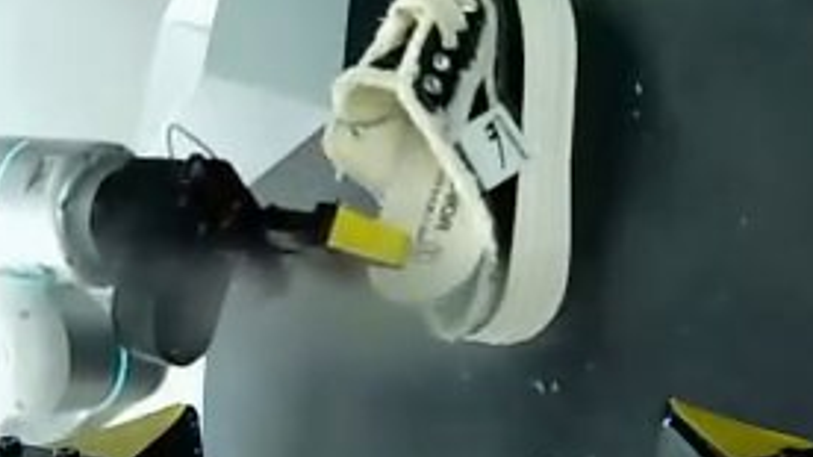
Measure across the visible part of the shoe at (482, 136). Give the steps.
Physical size: about 13.5 cm
Opposite edges: (328, 131), (569, 139)
Size in the image = sqrt((569 - 328)^2 + (139 - 131)^2) = 241 px
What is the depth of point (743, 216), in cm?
24.3
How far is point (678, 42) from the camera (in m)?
0.29
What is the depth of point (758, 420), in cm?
21.5
